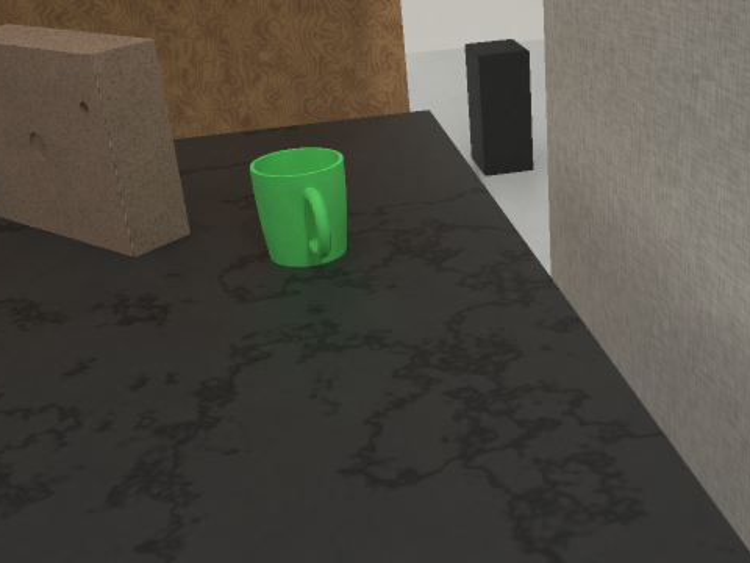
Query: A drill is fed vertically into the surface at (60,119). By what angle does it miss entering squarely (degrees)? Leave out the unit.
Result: 90
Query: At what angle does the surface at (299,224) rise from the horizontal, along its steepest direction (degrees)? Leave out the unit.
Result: 85
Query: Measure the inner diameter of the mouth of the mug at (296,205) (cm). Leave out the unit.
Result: 6.7
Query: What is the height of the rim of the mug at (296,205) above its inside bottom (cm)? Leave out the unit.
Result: 7.4
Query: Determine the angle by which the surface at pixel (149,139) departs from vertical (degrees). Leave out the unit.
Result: 0
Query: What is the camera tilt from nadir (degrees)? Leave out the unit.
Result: 66
